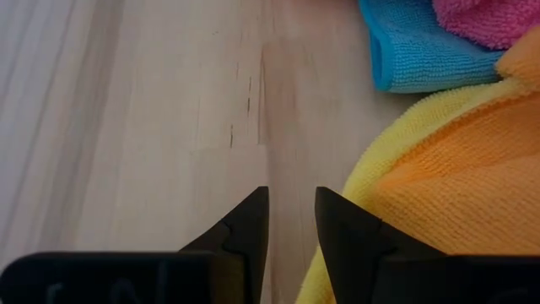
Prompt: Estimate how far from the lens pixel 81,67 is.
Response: 20.1 cm.

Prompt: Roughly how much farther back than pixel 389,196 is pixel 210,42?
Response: 8.8 cm.

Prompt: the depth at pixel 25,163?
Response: 17.9 cm.

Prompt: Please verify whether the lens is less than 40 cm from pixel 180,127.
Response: Yes.

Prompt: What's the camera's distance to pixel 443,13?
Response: 14.5 cm.

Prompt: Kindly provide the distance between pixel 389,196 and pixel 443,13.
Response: 11.1 cm.

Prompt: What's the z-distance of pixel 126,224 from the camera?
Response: 15.4 cm.

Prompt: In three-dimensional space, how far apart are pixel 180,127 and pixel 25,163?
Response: 10.9 cm.

